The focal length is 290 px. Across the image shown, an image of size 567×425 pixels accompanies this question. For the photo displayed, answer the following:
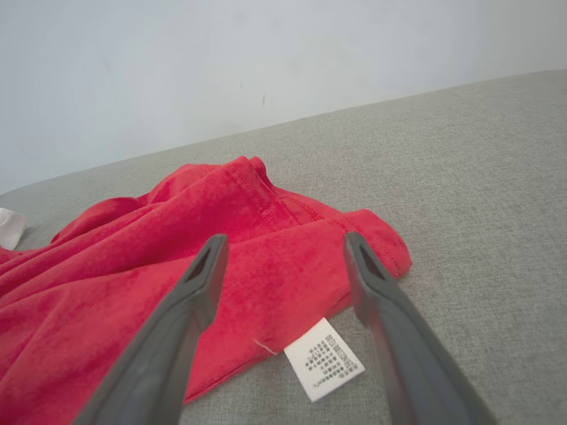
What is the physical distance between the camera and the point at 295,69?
0.550 m

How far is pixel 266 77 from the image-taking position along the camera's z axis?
1.850ft

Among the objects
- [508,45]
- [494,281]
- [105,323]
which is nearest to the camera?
[494,281]

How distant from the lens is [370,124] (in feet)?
1.075

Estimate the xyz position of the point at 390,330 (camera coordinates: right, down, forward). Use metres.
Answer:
(0.027, 0.030, 0.071)

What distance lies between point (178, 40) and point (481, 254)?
1.947ft

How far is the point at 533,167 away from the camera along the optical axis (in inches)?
7.96

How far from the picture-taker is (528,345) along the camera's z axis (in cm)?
11.8

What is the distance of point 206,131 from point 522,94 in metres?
0.537

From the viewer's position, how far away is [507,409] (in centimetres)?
10.4

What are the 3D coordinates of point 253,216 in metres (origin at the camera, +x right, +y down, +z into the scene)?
(-0.022, 0.003, 0.220)

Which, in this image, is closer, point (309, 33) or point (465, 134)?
point (465, 134)

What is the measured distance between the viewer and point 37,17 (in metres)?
0.545

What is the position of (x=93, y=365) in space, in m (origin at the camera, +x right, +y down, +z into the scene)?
(-0.105, 0.084, 0.154)

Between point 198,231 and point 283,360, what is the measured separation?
4.39 inches

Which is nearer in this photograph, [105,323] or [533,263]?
[533,263]

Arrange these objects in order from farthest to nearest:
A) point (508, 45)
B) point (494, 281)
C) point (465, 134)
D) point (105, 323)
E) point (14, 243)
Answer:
point (508, 45)
point (14, 243)
point (465, 134)
point (105, 323)
point (494, 281)

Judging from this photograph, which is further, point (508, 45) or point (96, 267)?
point (508, 45)

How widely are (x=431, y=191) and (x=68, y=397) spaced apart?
0.849ft

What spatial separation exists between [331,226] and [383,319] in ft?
0.343

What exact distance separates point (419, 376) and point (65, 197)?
45.5 cm

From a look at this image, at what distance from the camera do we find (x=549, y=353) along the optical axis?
11.4 cm

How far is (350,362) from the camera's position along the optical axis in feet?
0.415
